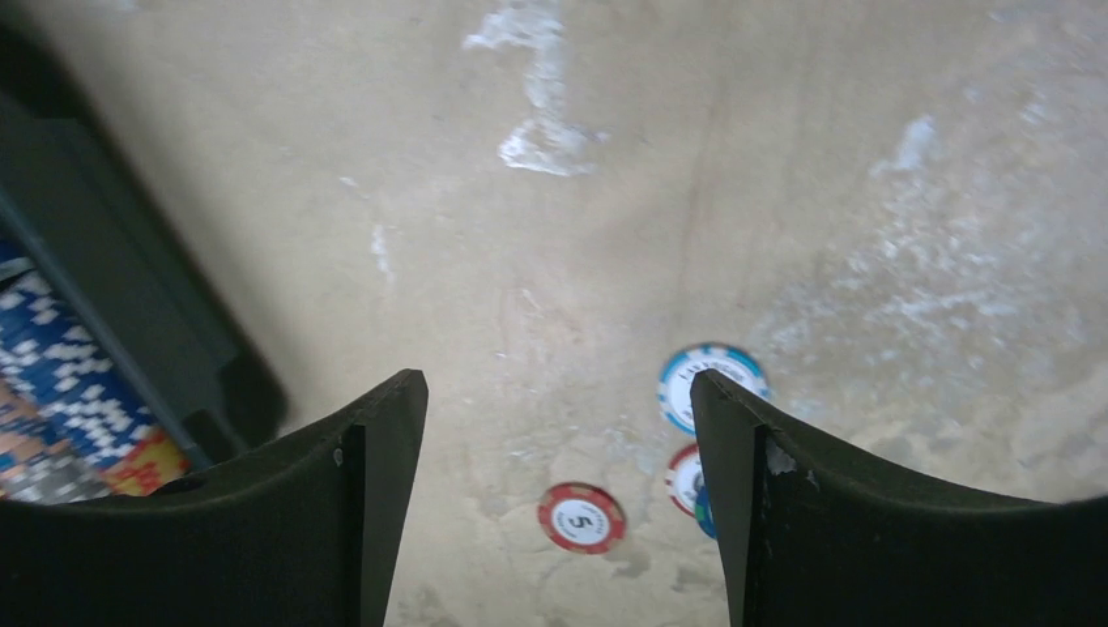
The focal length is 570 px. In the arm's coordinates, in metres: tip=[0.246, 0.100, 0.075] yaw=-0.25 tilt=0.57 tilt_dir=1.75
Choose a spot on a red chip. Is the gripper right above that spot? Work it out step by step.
Red chip: pixel (583, 519)
Spot straight below the gripper: (607, 297)
Error right in the image ~ -0.008 m
Error up in the image ~ -0.108 m
Image right, in the arm's axes = (cos(yaw), sin(yaw)) = (cos(-0.25), sin(-0.25)) = (0.969, -0.247)
Image up, in the arm's axes = (-sin(yaw), cos(yaw)) = (0.247, 0.969)
Move = error right * image right + error up * image up = -0.008 * (0.969, -0.247) + (-0.108) * (0.247, 0.969) = (-0.034, -0.103) m
Target = tip + move = (0.246, 0.100) + (-0.034, -0.103) = (0.212, -0.003) m
Distance to move = sqrt((-0.034)**2 + (-0.103)**2) = 0.108 m
Lined up (within 0.02 m)? 0.108 >= 0.02, so no
